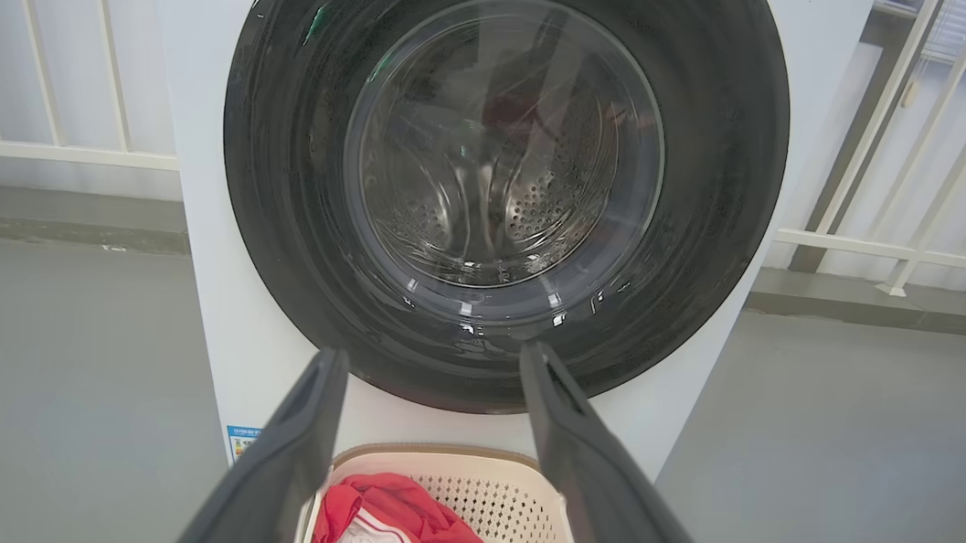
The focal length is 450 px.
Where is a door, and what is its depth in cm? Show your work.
Location: (730, 143)
Edges: (228, 186), (780, 186)
Span in pixels = 780 - 228 = 552 px
Real span: about 45.8 cm
Distance from the camera = focal length * real span / span in pixels = 450 * 45.8 / 552 = 37.3 cm
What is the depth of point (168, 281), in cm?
104.2
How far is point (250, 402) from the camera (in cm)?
51.7
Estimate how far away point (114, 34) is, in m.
1.02
